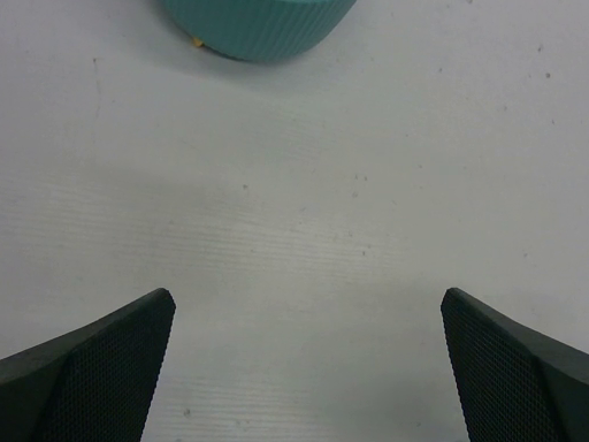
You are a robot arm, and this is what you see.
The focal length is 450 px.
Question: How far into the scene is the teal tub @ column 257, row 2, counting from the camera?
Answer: about 9.8 in

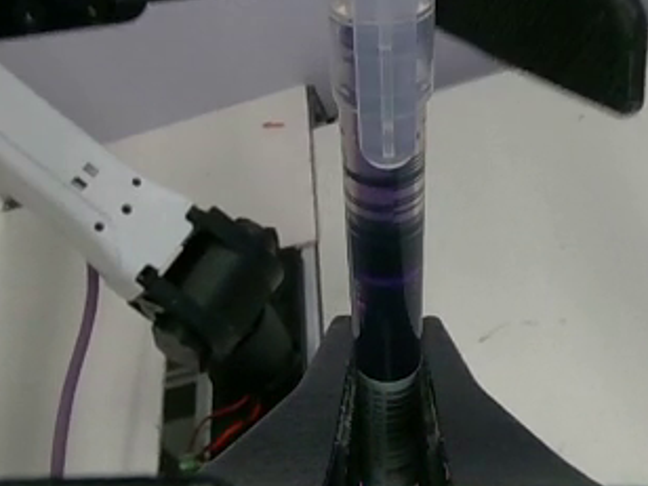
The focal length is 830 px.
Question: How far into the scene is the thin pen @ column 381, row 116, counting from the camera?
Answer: about 3.2 in

